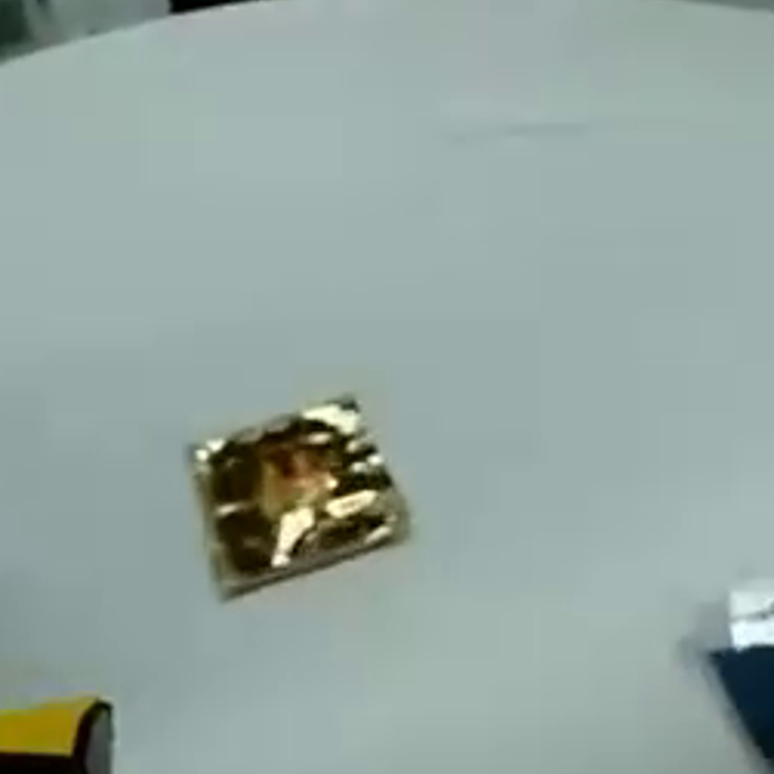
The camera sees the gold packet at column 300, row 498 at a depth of 21.0cm.
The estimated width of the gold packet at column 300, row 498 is 6.5cm.
